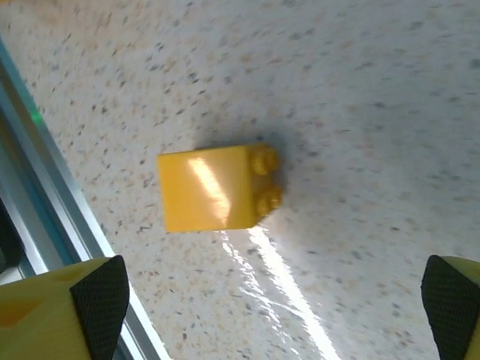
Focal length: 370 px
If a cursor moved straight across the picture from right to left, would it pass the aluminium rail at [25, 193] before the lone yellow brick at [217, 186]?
no
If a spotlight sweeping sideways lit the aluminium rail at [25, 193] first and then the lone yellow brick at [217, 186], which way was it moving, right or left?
right
